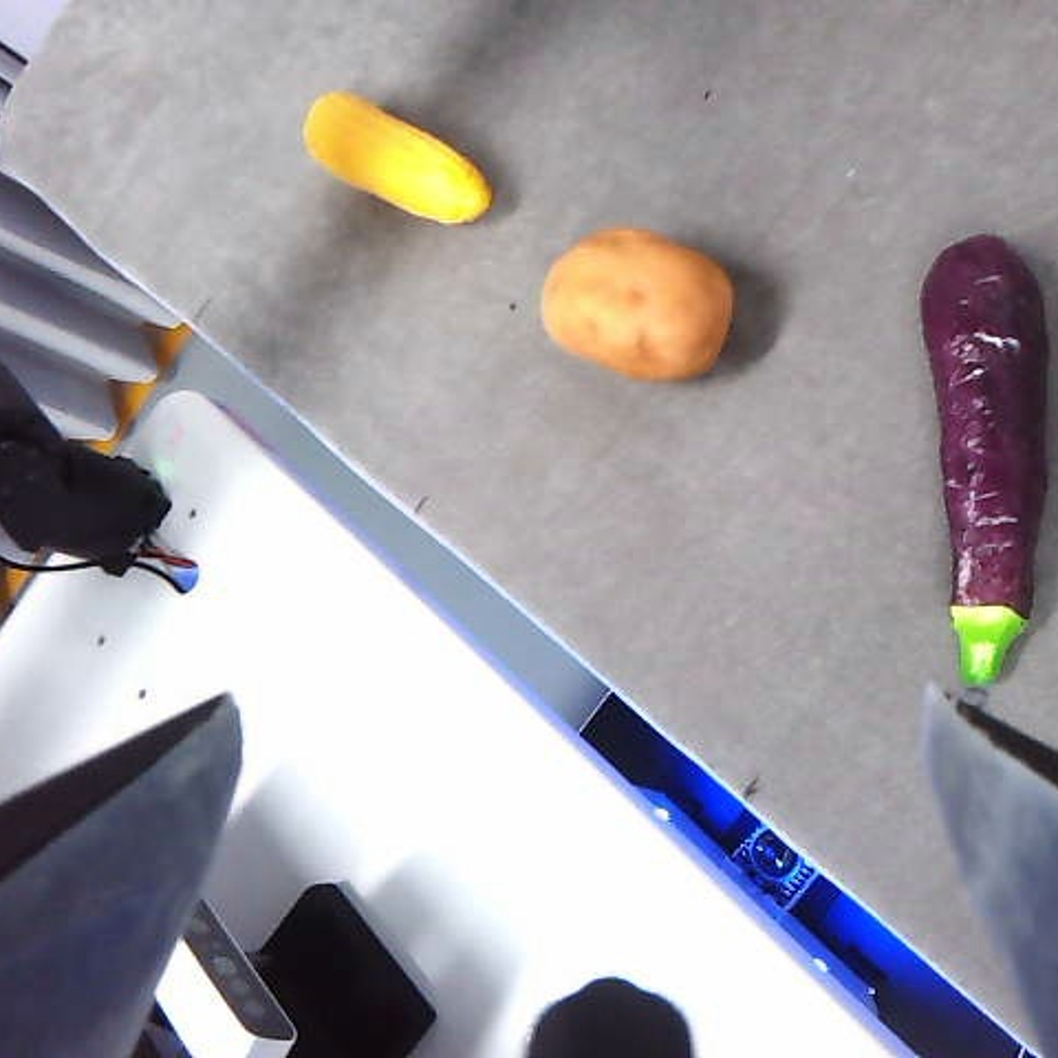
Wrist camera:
The eggplant at (x=988, y=430) measures 3.6cm across.
The true length of the eggplant at (x=988, y=430), not its pixel size, is 15.3cm.
